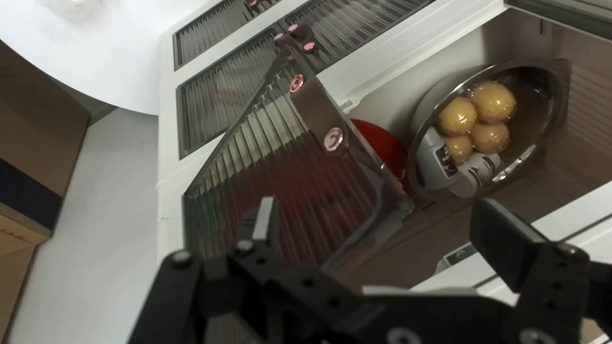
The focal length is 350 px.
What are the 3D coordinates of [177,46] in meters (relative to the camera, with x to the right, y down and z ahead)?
(-0.264, -0.260, 0.722)

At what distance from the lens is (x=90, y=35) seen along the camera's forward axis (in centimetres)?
77.8

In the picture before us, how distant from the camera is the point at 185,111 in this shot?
51.5 centimetres

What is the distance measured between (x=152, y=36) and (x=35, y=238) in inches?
27.15

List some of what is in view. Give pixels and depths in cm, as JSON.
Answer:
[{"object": "ribbed door", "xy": [258, 177], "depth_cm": 33.3}, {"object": "metal bowl", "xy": [540, 139], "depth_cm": 46.2}]

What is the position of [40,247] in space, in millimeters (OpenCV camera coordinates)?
(-802, 228, 1063)

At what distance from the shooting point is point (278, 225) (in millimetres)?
136

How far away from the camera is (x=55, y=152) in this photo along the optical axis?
4.283 ft

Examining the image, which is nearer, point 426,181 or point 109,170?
point 426,181

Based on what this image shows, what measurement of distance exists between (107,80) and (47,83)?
3.035 ft

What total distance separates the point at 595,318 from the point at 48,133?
5.354 feet

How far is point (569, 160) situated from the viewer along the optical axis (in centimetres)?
45.1

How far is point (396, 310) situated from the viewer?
0.08 metres

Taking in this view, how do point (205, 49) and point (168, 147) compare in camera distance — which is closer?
point (168, 147)

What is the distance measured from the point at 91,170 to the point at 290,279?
55.56 inches

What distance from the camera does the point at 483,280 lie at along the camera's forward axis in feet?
0.63

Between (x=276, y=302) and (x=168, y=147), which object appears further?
(x=168, y=147)

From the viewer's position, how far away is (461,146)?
422 mm
